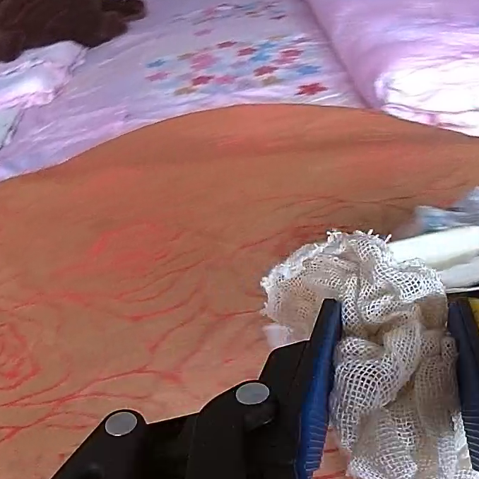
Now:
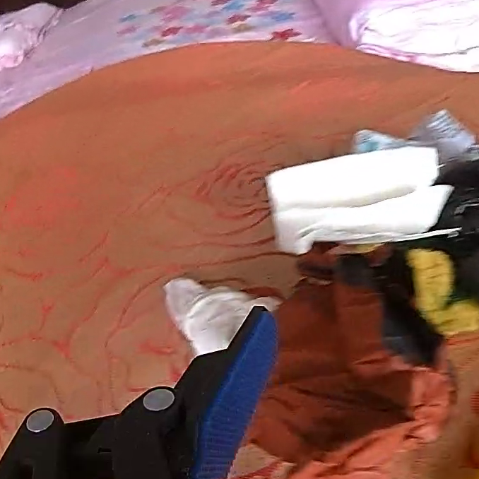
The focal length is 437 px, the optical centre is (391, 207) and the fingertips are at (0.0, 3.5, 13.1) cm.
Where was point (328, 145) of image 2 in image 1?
[382, 209]
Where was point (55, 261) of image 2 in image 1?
[153, 304]
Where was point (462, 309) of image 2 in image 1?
out of view
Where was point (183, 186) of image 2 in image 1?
[264, 243]
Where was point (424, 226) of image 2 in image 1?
[476, 282]
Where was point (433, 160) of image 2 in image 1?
out of view
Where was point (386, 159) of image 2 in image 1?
[449, 236]
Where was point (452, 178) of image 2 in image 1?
out of view
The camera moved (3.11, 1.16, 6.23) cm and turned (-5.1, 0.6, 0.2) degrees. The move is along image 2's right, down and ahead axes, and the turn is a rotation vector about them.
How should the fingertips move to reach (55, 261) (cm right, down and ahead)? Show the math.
In image 1: (153, 304)
Lens distortion: too large to triangulate
Depth by eye ≈ 18.8 cm
Right of the camera ≈ -18.7 cm
Down from the camera ≈ 3.0 cm
From the fingertips = (right, down, depth) - fingertips = (-18.7, 3.0, 18.8) - (0.0, 3.5, 13.1) = (-18.7, -0.5, 5.7) cm
Between the fingers? no
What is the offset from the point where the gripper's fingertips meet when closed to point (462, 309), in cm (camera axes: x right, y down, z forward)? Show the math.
In image 1: out of view, so can't triangulate
Depth by eye ≈ 17.6 cm
Right of the camera = (x - centre x) · depth / focal length = (462 - 391) · 17.6 / 437 = 2.9 cm
Down from the camera = (y - centre y) · depth / focal length = (309 - 207) · 17.6 / 437 = 4.1 cm
From the fingertips = (right, down, depth) - fingertips = (2.9, 4.1, 17.6) - (0.0, 3.5, 13.1) = (2.9, 0.6, 4.5) cm
Between the fingers? no
